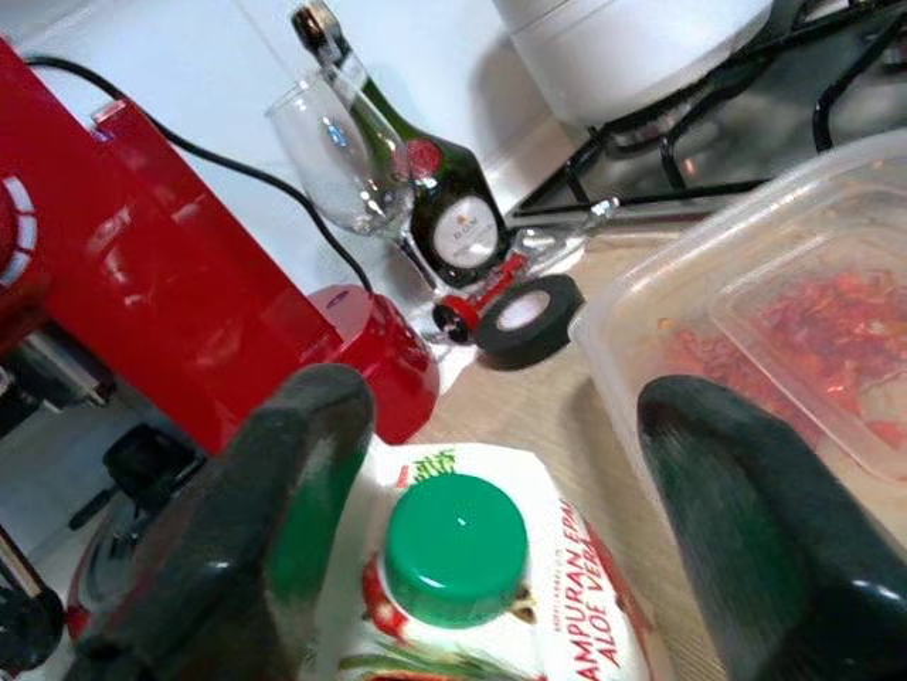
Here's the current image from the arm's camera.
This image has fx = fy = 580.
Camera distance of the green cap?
around 100 mm
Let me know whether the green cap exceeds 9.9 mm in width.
yes
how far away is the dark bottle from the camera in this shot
around 447 mm
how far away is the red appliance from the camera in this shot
around 283 mm
